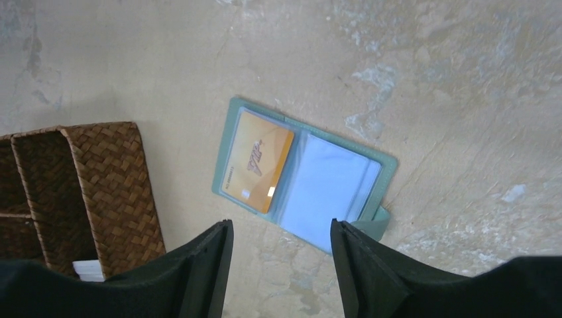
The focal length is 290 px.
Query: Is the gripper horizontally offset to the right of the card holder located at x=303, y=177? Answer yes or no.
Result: No.
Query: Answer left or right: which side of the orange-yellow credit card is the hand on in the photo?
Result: Right.
